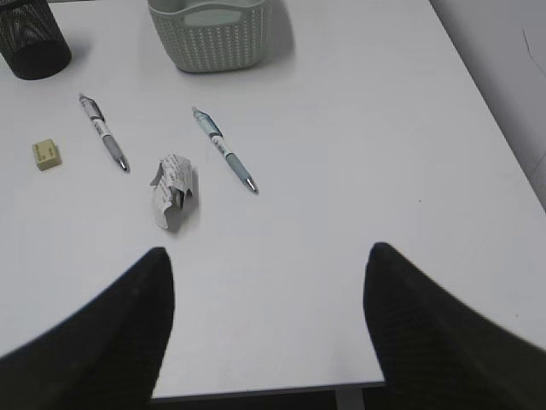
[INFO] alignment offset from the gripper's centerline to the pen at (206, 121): left: 6.7 centimeters, down: 5.4 centimeters
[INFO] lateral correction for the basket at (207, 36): left
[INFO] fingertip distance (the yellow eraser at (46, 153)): 41.1 centimeters
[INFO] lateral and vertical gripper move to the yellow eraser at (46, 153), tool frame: left: 23.2 centimeters, down: 7.8 centimeters
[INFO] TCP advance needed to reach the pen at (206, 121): 36.8 centimeters
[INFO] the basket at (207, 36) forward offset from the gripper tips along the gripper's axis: 41.8 centimeters
